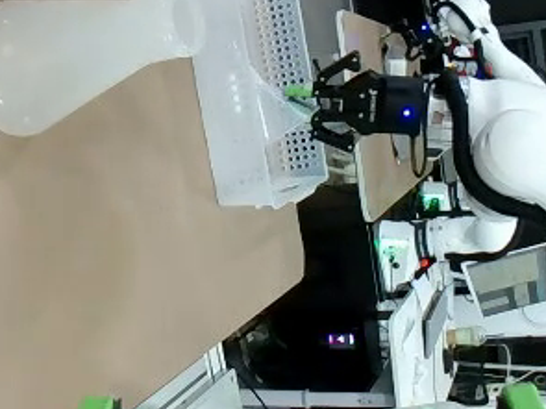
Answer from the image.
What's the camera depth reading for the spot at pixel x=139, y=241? Maybe 24.8 inches.
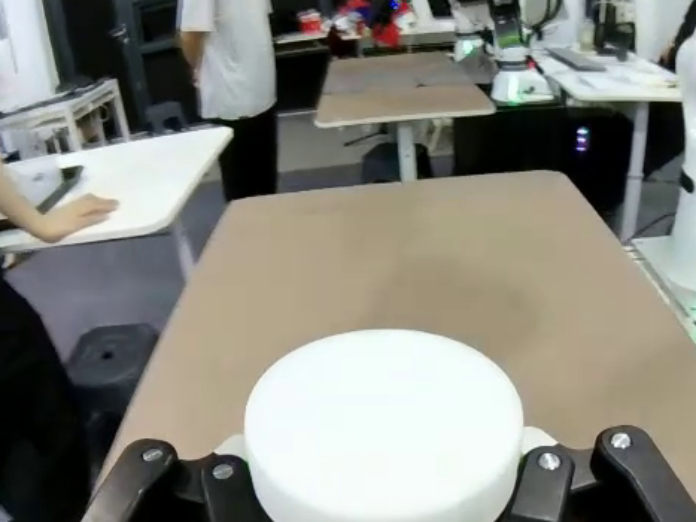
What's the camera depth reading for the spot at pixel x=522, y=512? Maybe 3.3 inches.
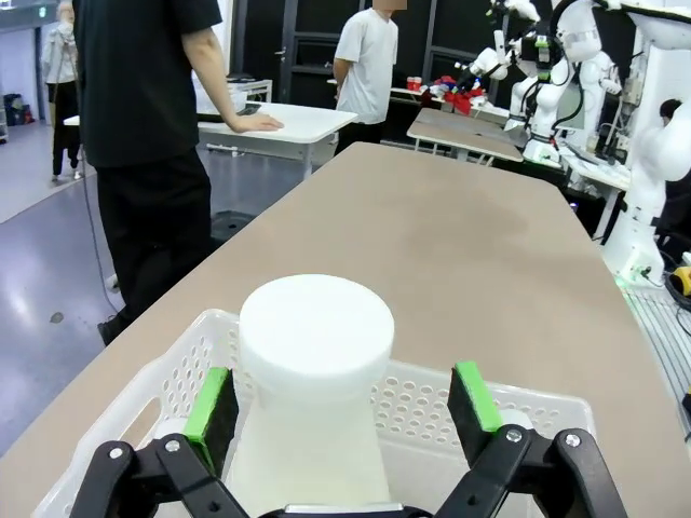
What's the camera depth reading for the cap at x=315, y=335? Maybe 4.6 inches.
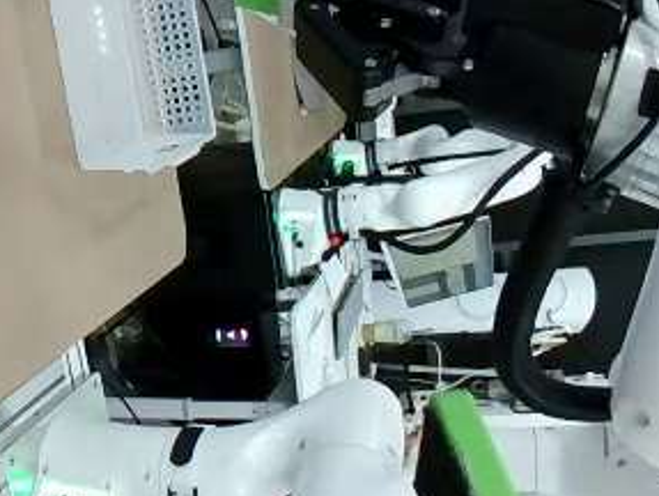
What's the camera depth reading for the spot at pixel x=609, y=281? Maybe 189.1 inches.
